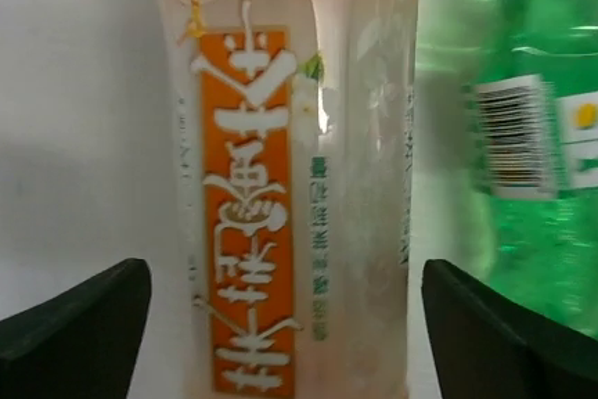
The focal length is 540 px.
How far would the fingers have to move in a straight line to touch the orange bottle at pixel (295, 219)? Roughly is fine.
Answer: approximately 3 cm
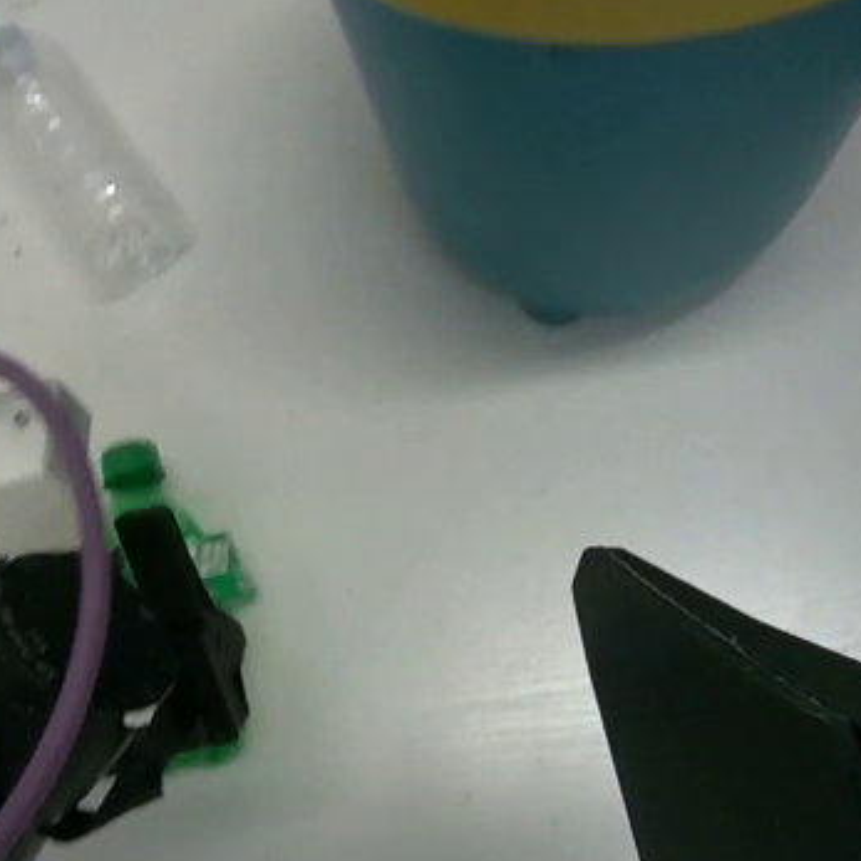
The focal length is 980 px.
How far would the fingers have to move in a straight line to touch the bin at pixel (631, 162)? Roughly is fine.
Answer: approximately 23 cm
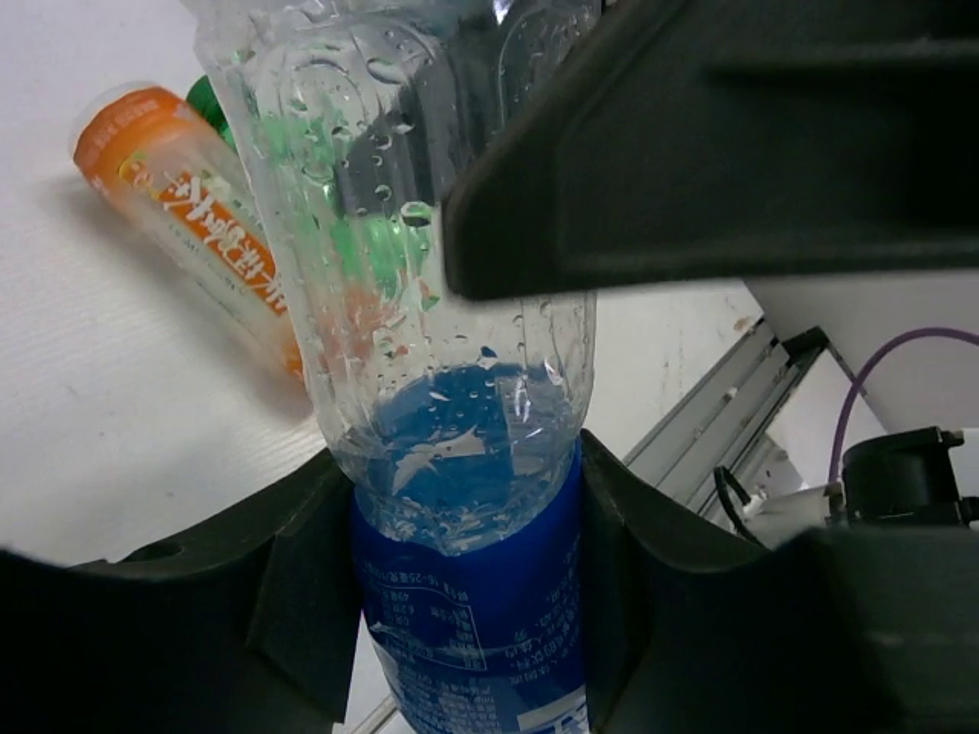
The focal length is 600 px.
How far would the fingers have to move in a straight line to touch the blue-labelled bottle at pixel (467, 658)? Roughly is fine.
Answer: approximately 5 cm
